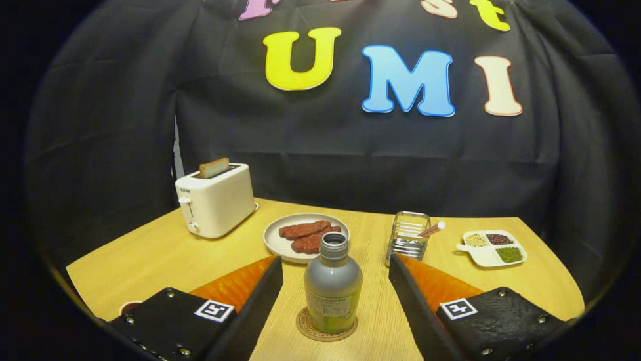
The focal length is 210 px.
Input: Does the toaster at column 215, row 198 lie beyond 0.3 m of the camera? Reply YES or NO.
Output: YES
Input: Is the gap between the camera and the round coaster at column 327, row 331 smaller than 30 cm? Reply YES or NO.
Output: YES
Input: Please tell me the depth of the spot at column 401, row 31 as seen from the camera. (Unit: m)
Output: 0.536 m
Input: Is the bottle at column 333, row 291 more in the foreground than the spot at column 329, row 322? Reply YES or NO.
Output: YES
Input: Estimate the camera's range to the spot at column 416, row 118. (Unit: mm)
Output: 614 mm
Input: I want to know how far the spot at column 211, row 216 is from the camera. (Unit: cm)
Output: 45.8 cm
